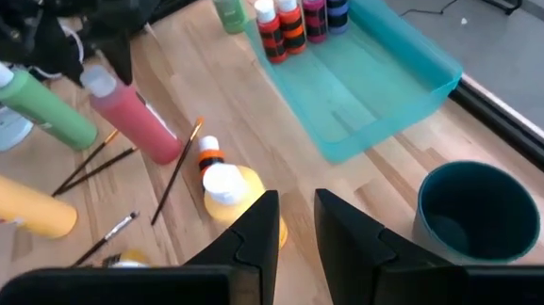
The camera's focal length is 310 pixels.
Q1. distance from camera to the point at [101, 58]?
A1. 59.9 centimeters

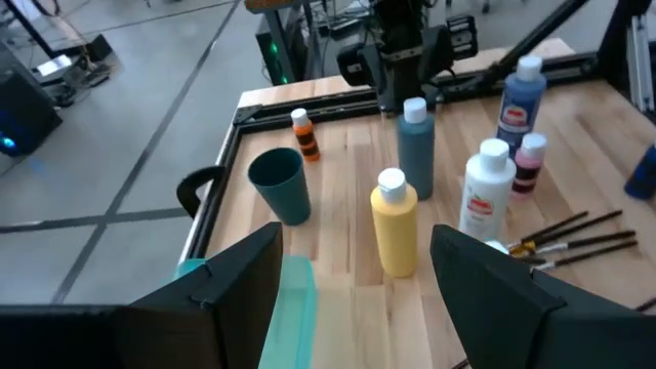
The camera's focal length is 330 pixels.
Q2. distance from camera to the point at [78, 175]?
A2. 230.8 centimeters

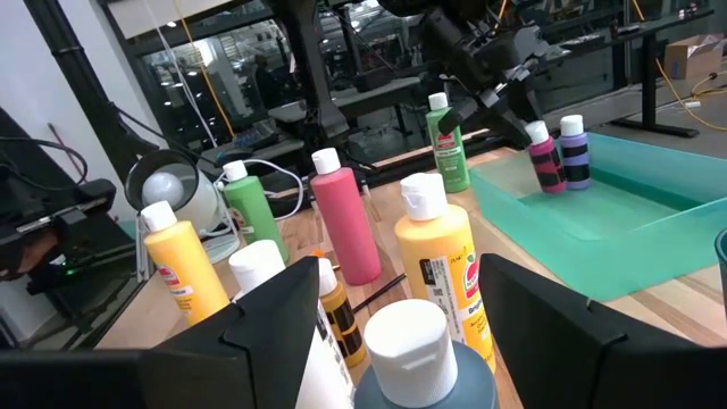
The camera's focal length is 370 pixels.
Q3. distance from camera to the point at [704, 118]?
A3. 262.7 centimeters

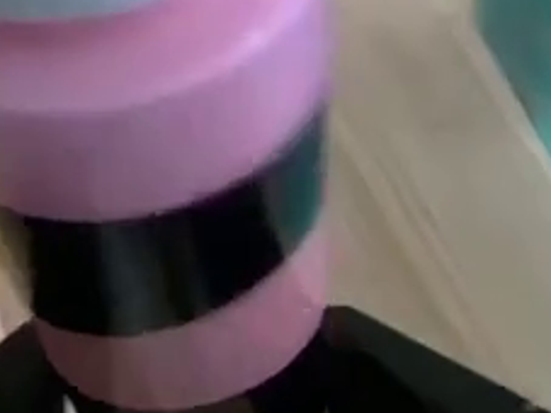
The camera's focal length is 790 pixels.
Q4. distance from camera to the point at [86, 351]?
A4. 7.6 centimeters

